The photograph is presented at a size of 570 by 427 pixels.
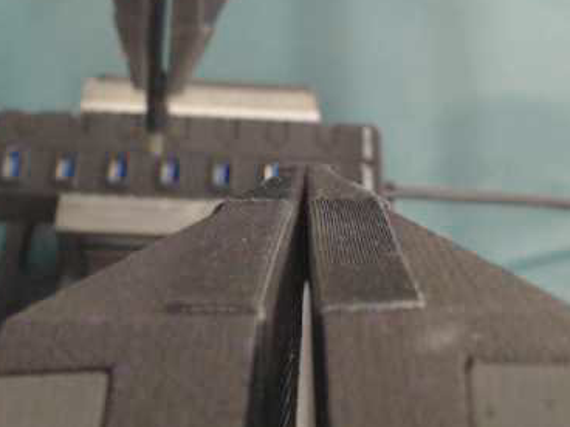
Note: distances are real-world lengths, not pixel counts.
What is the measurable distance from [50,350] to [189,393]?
0.014 metres

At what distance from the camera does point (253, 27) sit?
1.698 feet

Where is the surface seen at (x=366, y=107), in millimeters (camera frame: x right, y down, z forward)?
(40, -53, 487)

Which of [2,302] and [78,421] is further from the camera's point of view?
[2,302]

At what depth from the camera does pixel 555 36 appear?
1.724 feet

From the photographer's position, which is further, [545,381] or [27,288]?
[27,288]

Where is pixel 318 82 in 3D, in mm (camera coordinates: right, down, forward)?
(17, -66, 496)

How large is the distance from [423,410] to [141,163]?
0.322 meters

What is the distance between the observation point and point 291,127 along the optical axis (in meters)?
0.406

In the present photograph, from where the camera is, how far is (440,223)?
44.5cm

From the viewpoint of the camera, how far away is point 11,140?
39.8 cm

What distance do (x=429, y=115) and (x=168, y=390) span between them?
0.417 metres

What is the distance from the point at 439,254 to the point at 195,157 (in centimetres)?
29.4

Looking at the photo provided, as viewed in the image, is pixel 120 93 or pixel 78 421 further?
pixel 120 93

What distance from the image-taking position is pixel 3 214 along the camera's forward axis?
39.8 centimetres

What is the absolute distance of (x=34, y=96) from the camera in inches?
18.92

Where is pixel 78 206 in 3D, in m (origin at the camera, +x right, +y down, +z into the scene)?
(-0.078, -0.003, 0.378)

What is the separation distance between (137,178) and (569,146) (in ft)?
0.717

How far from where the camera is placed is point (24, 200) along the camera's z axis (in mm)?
387

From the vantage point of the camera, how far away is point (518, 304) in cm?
9.1
